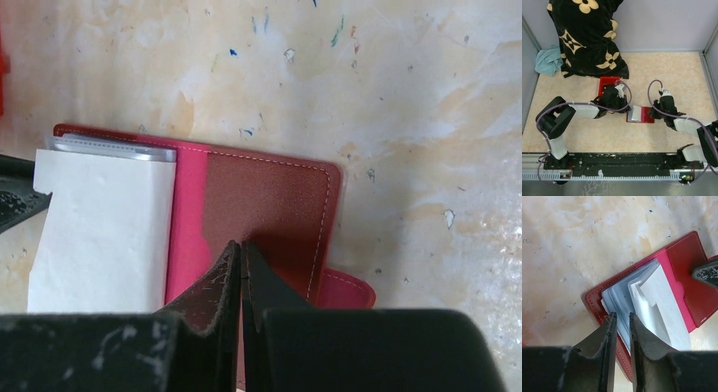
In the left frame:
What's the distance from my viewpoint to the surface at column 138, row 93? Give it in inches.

Around 6.8 in

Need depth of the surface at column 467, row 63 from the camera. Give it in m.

Around 0.116 m

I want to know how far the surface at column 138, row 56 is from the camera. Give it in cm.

Around 17.0 cm

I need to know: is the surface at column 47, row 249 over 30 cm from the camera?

No

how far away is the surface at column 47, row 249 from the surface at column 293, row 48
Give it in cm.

Around 14.8 cm

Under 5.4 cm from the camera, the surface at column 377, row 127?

No

